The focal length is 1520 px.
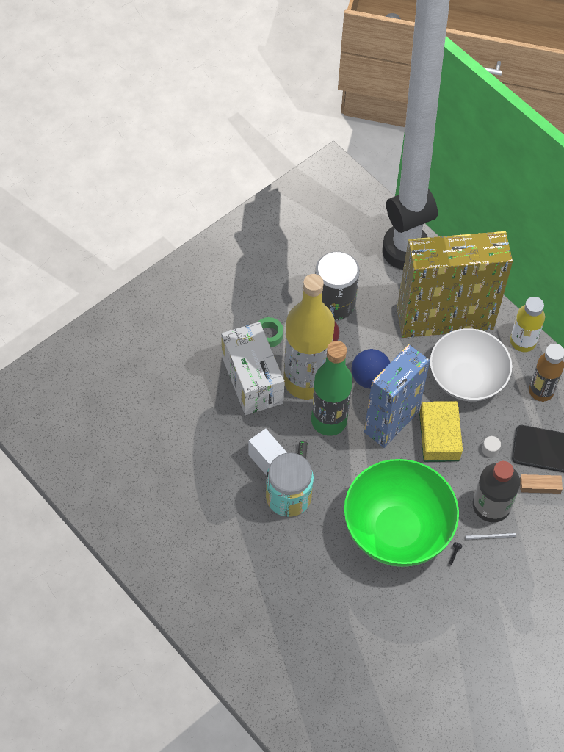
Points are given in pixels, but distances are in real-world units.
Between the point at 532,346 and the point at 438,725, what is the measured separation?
681 millimetres

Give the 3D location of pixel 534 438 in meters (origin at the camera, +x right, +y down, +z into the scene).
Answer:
(0.416, 0.103, 2.500)

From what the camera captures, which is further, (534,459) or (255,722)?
(534,459)

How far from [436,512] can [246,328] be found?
0.435 metres

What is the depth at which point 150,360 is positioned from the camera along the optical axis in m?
2.565

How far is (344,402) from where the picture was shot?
2415 millimetres

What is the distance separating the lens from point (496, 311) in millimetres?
2555

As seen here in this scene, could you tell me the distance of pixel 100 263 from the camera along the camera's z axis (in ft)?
11.913

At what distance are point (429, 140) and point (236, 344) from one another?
1.490 feet

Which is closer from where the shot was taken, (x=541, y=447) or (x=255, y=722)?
(x=255, y=722)

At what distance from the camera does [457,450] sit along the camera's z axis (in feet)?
8.043

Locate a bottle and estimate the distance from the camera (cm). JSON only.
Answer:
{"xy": [528, 324], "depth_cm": 251.8}

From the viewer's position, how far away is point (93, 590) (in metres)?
3.222

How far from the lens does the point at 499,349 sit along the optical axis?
8.360 ft

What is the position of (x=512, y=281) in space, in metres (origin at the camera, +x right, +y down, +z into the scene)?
(0.460, -0.189, 3.032)

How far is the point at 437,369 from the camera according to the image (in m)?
2.545

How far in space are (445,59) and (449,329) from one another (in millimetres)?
521

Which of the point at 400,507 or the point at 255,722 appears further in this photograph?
the point at 400,507
